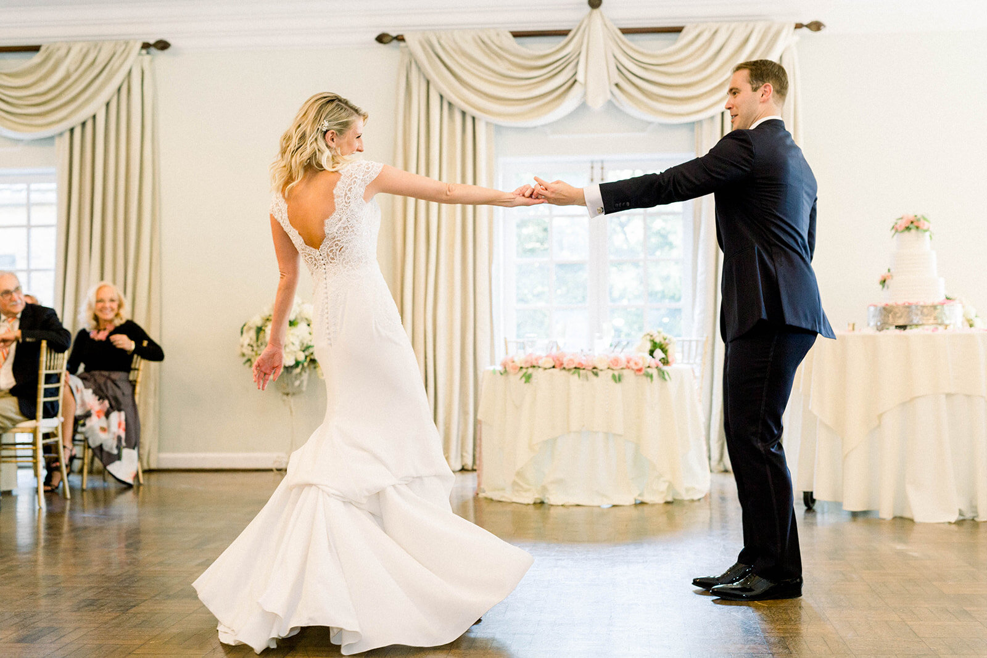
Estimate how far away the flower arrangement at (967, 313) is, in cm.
550.8
